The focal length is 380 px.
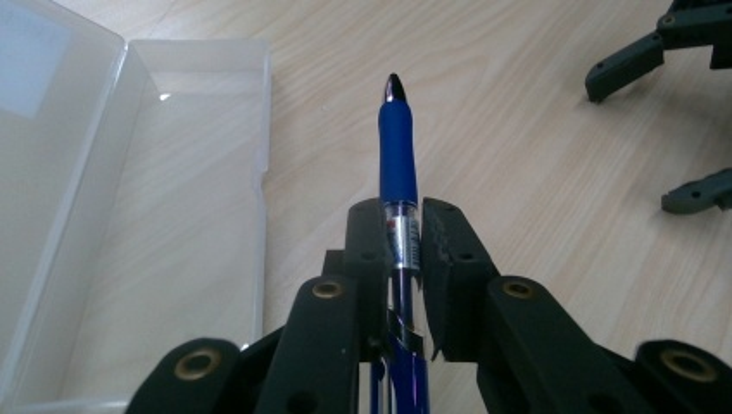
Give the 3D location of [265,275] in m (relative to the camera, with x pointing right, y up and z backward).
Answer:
(-0.042, -0.028, -0.156)

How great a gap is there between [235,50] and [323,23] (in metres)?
0.066

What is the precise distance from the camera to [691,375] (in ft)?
0.171

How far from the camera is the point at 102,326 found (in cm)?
14.1

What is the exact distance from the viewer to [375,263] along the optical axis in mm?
75

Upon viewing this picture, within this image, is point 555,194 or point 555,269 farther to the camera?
point 555,194

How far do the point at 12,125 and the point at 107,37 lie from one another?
6.8cm

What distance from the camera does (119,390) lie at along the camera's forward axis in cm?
13.1

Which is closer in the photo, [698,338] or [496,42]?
[698,338]

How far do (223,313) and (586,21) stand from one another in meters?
0.304

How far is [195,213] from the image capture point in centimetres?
16.7

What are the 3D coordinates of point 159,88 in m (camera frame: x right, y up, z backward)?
(-0.112, 0.064, -0.201)

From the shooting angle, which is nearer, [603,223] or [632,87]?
[603,223]

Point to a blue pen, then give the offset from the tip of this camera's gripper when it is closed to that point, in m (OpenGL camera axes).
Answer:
(397, 156), offset (-0.001, 0.021, 0.012)

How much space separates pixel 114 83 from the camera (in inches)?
7.10

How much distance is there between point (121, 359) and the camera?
136mm

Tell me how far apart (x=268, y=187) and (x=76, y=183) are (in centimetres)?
7.7

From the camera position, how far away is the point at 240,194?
17.4cm
